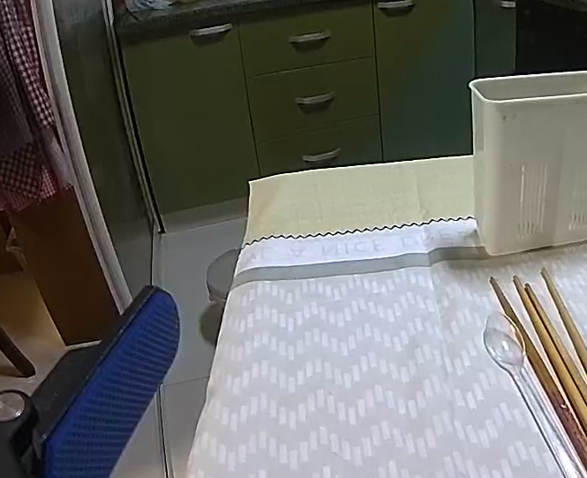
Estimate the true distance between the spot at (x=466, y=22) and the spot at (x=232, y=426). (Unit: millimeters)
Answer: 1843mm
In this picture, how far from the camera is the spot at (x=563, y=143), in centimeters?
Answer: 42.0cm
